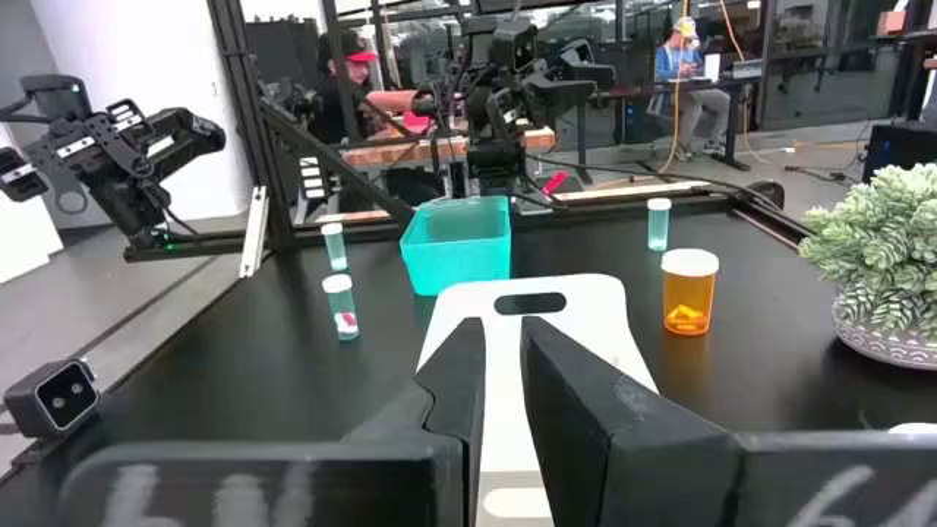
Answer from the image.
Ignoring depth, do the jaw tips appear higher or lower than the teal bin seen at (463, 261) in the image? lower
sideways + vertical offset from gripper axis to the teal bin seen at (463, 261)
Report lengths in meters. left: 0.015, down: 0.127
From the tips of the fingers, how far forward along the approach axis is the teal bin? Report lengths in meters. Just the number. 0.393
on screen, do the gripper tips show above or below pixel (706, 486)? above
